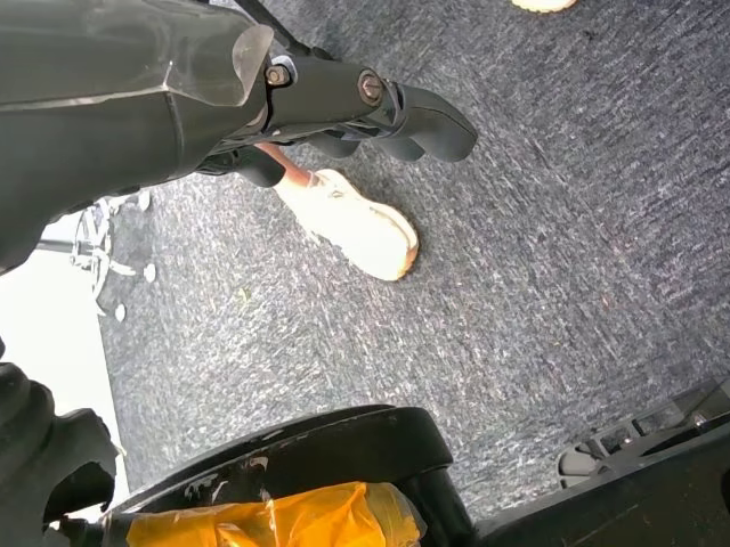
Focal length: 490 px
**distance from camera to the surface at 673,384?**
533 mm from the camera.

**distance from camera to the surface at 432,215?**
739 mm from the camera.

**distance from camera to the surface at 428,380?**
708 mm from the camera.

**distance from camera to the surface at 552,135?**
643 mm from the camera.

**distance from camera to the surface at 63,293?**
1390 mm from the camera.

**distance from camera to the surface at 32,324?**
1285 mm from the camera.

